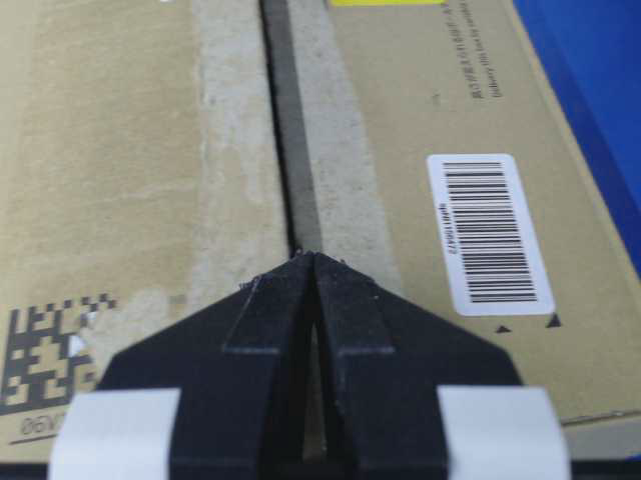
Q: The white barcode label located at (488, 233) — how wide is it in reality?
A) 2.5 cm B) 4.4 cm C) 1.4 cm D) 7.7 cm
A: A) 2.5 cm
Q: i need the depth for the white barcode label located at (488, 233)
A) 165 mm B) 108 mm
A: A) 165 mm
